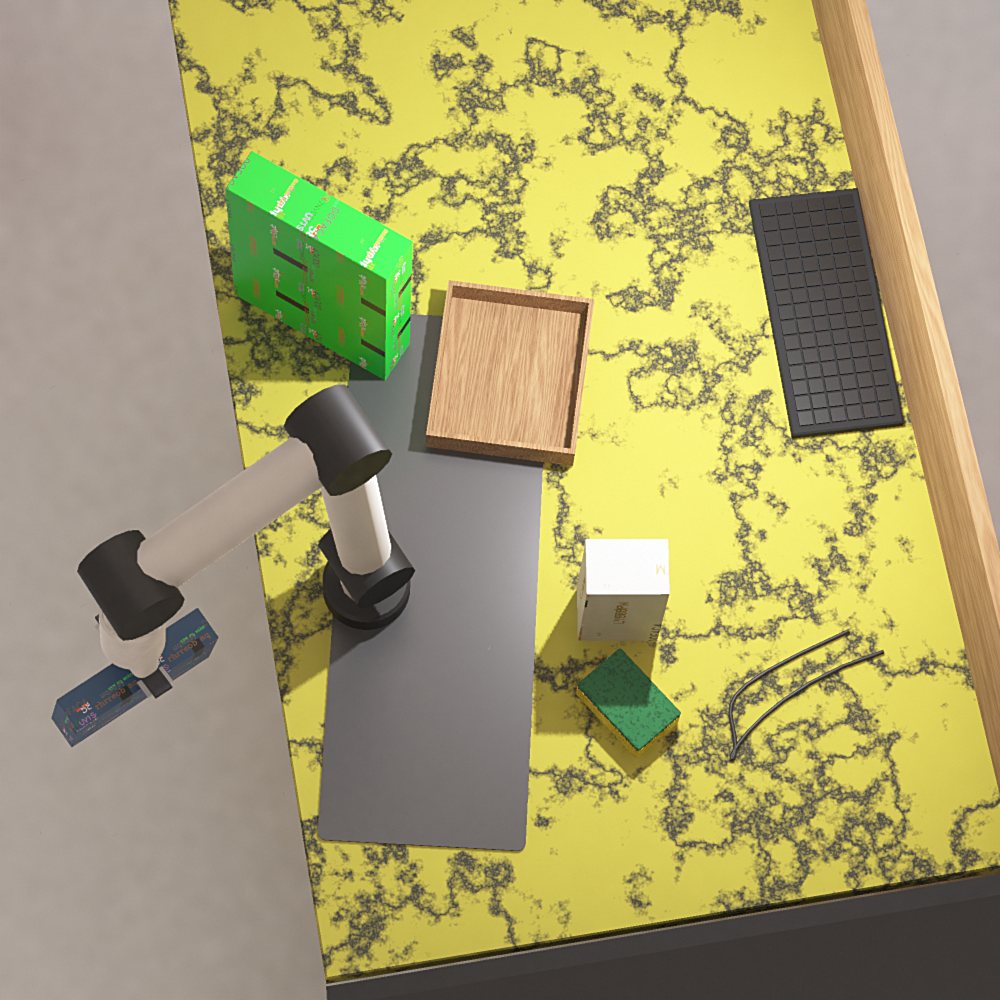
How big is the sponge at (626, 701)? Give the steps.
Physical size ~ 10.5 cm
Endpoints: (595, 668), (660, 737)
Apparent size = sqrt((660 - 595)**2 + (737 - 668)**2) = 95 px
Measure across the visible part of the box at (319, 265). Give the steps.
Physical size ~ 24.1 cm
Endpoints: (227, 212), (409, 317)
Apparent size = sqrt((409 - 227)**2 + (317 - 212)**2) = 210 px
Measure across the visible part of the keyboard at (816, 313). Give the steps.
Physical size ~ 13.0 cm
Endpoints: (770, 322), (879, 302)
Apparent size = sqrt((879 - 770)**2 + (322 - 302)**2) = 111 px
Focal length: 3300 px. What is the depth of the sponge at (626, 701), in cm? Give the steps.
Distance = focal length * physical size / apparent size = 3300 * 10.5 / 95 = 364.7 cm
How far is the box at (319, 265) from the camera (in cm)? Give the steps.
Distance = focal length * physical size / apparent size = 3300 * 24.1 / 210 = 378.7 cm
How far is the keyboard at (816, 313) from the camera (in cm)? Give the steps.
Distance = focal length * physical size / apparent size = 3300 * 13.0 / 111 = 386.5 cm
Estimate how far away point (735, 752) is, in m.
3.647
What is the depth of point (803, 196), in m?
3.881
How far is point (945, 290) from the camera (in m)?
4.772
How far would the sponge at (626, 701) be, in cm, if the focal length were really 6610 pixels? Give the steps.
Distance = focal length * physical size / apparent size = 6610 * 10.5 / 95 = 730.6 cm
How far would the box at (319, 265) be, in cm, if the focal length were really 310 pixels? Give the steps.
Distance = focal length * physical size / apparent size = 310 * 24.1 / 210 = 35.6 cm
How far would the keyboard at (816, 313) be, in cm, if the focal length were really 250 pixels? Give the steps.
Distance = focal length * physical size / apparent size = 250 * 13.0 / 111 = 29.3 cm
